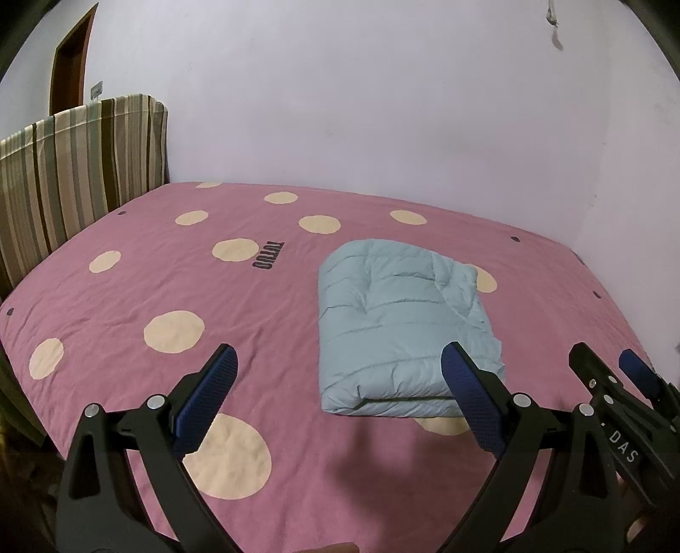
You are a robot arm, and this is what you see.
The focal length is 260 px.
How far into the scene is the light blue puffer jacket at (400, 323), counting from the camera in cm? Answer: around 30.2cm
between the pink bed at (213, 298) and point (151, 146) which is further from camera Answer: point (151, 146)
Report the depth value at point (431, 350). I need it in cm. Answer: around 26.8cm
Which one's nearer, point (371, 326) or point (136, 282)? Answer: point (371, 326)
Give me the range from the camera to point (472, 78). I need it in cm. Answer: around 56.6cm
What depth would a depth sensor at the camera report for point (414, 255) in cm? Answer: around 41.3cm
